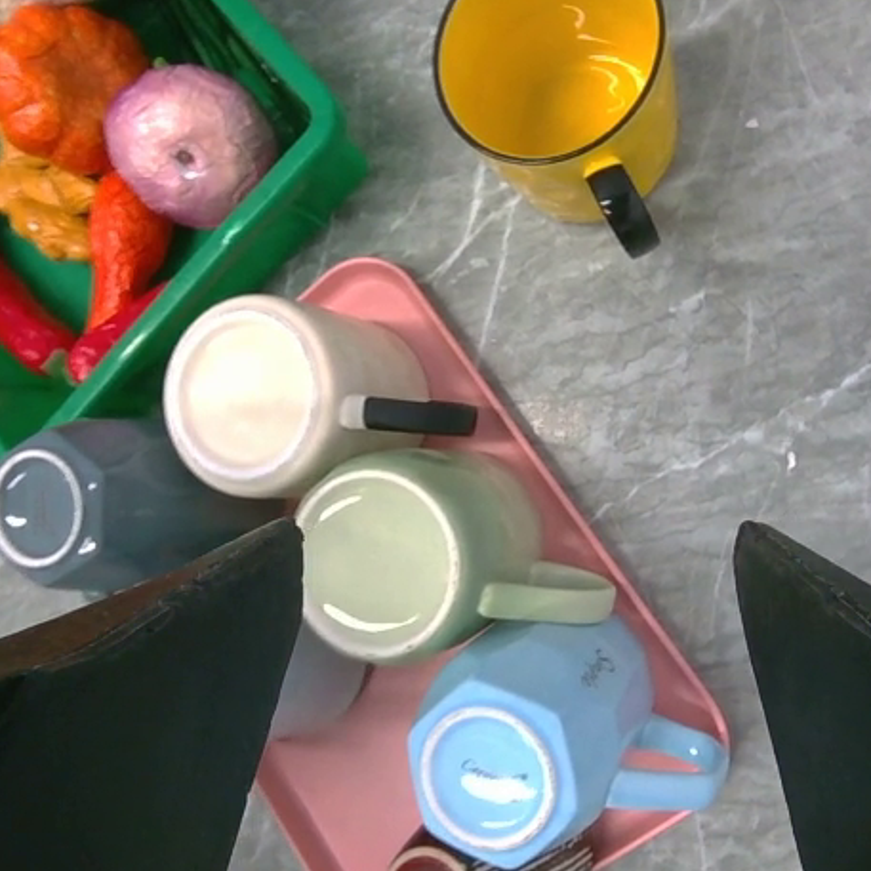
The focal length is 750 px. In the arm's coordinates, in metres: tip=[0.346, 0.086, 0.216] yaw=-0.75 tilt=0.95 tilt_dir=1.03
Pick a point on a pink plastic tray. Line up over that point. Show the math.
Pink plastic tray: at (342, 795)
Going straight down, the gripper lands at: (663, 508)
Gap right in the picture ≈ -0.165 m
Gap up in the picture ≈ -0.148 m
Picture right, in the arm's axes = (cos(yaw), sin(yaw)) = (cos(-0.75), sin(-0.75)) = (0.732, -0.682)
Picture up, in the arm's axes = (-sin(yaw), cos(yaw)) = (0.682, 0.732)
Move = gap right · picture right + gap up · picture up = -0.165 · (0.732, -0.682) + (-0.148) · (0.682, 0.732) = (-0.222, 0.004) m
Target = tip + move = (0.346, 0.086) + (-0.222, 0.004) = (0.124, 0.090) m
Distance to move = √((-0.222)² + 0.004²) = 0.222 m
Lined up to begin with (within 0.02 m)? 0.222 ≥ 0.02, so no
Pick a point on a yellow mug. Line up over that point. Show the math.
Yellow mug: at (553, 81)
Going straight down, the gripper lands at: (663, 508)
Gap right in the picture ≈ -0.046 m
Gap up in the picture ≈ 0.199 m
Picture right, in the arm's axes = (cos(yaw), sin(yaw)) = (cos(-0.75), sin(-0.75)) = (0.732, -0.682)
Picture up, in the arm's axes = (-sin(yaw), cos(yaw)) = (0.682, 0.732)
Move = gap right · picture right + gap up · picture up = -0.046 · (0.732, -0.682) + 0.199 · (0.682, 0.732) = (0.102, 0.177) m
Target = tip + move = (0.346, 0.086) + (0.102, 0.177) = (0.448, 0.263) m
Distance to move = √(0.102² + 0.177²) = 0.204 m
Lined up to begin with (within 0.02 m)? 0.204 ≥ 0.02, so no
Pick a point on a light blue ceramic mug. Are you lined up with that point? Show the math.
Light blue ceramic mug: at (523, 732)
Going straight down, the gripper lands at: (663, 508)
Gap right in the picture ≈ -0.030 m
Gap up in the picture ≈ -0.069 m
Picture right, in the arm's axes = (cos(yaw), sin(yaw)) = (cos(-0.75), sin(-0.75)) = (0.732, -0.682)
Picture up, in the arm's axes = (-sin(yaw), cos(yaw)) = (0.682, 0.732)
Move = gap right · picture right + gap up · picture up = -0.030 · (0.732, -0.682) + (-0.069) · (0.682, 0.732) = (-0.069, -0.030) m
Target = tip + move = (0.346, 0.086) + (-0.069, -0.030) = (0.277, 0.056) m
Distance to move = √((-0.069)² + (-0.030)²) = 0.075 m
Lined up (within 0.02 m)? 0.075 ≥ 0.02, so no
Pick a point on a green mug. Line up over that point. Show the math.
Green mug: at (422, 536)
Going straight down, the gripper lands at: (663, 508)
Gap right in the picture ≈ -0.075 m
Gap up in the picture ≈ -0.009 m
Picture right, in the arm's axes = (cos(yaw), sin(yaw)) = (cos(-0.75), sin(-0.75)) = (0.732, -0.682)
Picture up, in the arm's axes = (-sin(yaw), cos(yaw)) = (0.682, 0.732)
Move = gap right · picture right + gap up · picture up = -0.075 · (0.732, -0.682) + (-0.009) · (0.682, 0.732) = (-0.061, 0.045) m
Target = tip + move = (0.346, 0.086) + (-0.061, 0.045) = (0.285, 0.131) m
Distance to move = √((-0.061)² + 0.045²) = 0.076 m
Lined up to begin with (within 0.02 m)? 0.076 ≥ 0.02, so no
